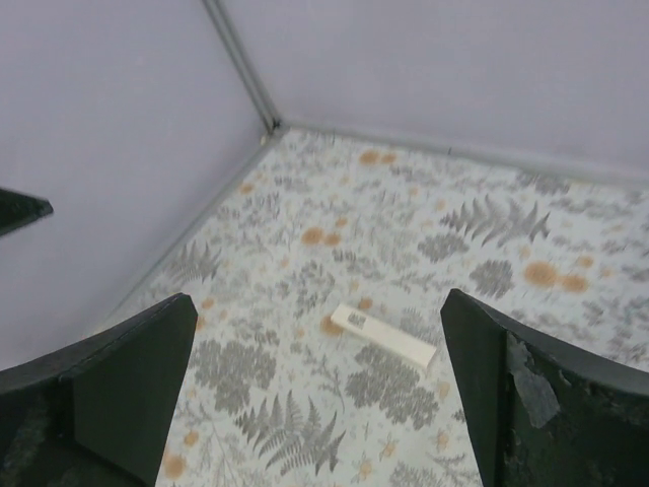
foreground pick, pixel (450, 426) vs pixel (320, 54) ... Pixel (450, 426)
foreground pick, pixel (356, 144) vs pixel (28, 183) ... Pixel (28, 183)
foreground pick, pixel (152, 430) vs pixel (103, 467) ... Pixel (103, 467)
pixel (73, 469) camera range ... 77 mm
Euclidean pixel (103, 467)–pixel (320, 54) ... 821 mm
